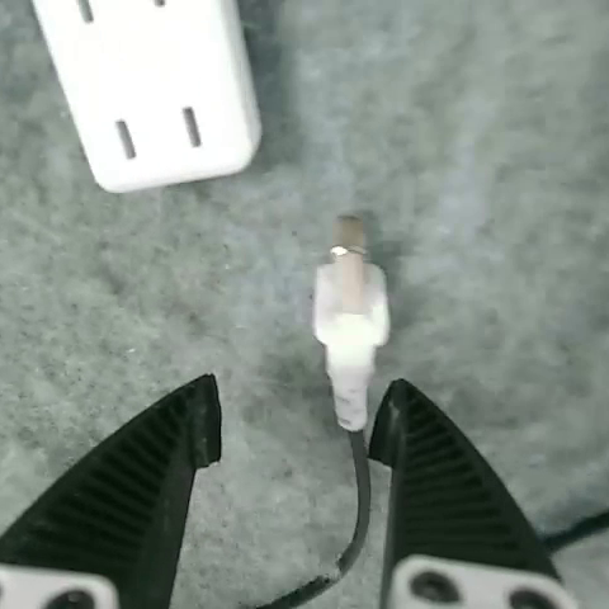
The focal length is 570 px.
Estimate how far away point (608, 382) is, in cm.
13.7
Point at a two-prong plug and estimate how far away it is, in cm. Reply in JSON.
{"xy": [352, 312], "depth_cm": 11.4}
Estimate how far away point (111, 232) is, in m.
0.128
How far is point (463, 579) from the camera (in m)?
0.076
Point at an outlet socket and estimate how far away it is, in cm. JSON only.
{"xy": [155, 89], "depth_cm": 9.3}
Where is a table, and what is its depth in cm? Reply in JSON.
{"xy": [517, 152], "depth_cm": 11.3}
